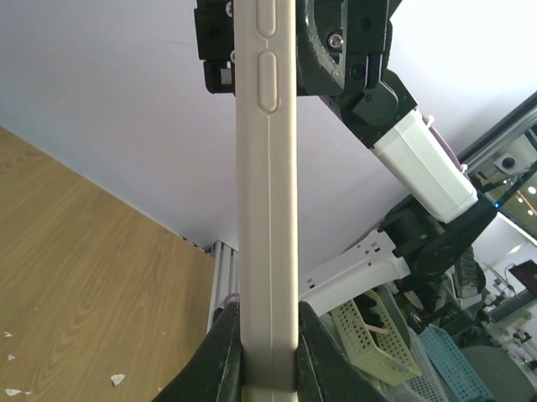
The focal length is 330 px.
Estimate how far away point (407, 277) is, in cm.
46.1
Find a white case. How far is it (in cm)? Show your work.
Pixel: (265, 56)
Edges: (239, 201), (296, 200)
Size in pixels = √((296 − 239)² + (201 − 200)²) = 57 px
True size ≈ 1.1 cm
Distance = focal length × true size / size in pixels = 330 × 1.1 / 57 = 6.4 cm
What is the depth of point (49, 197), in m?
0.537
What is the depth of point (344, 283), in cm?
45.4
